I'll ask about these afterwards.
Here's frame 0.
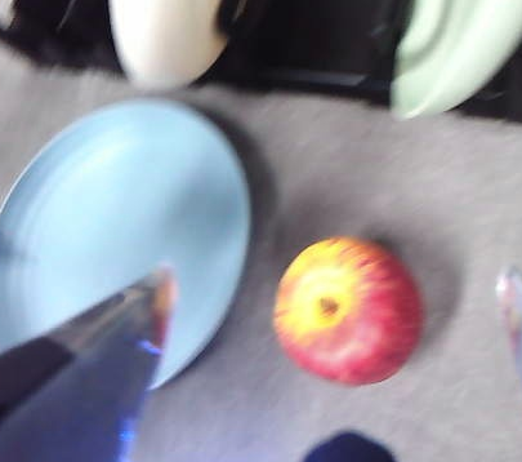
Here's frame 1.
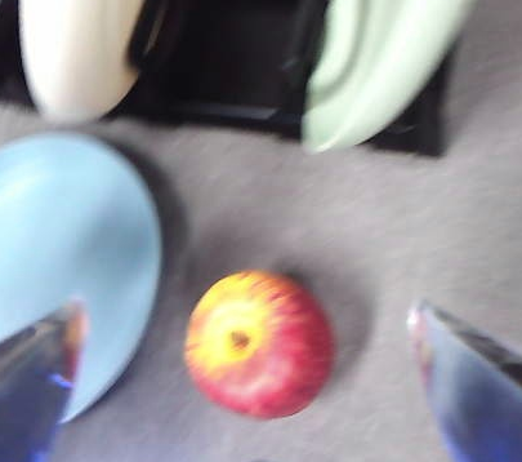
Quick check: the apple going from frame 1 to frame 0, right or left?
Right
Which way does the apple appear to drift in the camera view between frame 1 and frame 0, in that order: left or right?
Right
